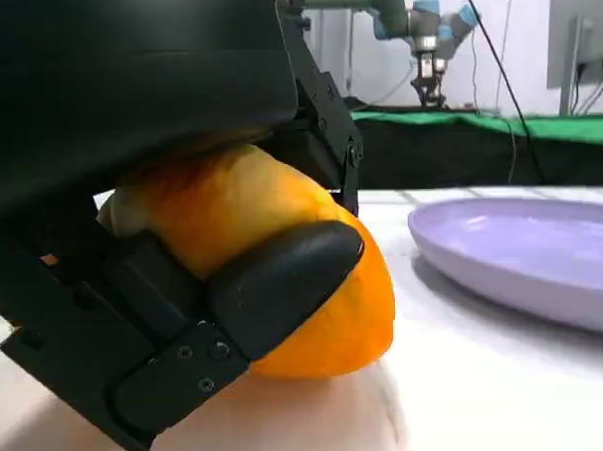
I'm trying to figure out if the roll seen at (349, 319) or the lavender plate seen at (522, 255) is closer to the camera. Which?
The roll.
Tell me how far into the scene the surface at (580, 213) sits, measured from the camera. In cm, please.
30 cm.
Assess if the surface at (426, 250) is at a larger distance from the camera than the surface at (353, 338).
Yes.
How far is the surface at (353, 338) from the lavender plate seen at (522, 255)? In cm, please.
21 cm.
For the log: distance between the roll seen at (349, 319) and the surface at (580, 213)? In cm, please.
28 cm.
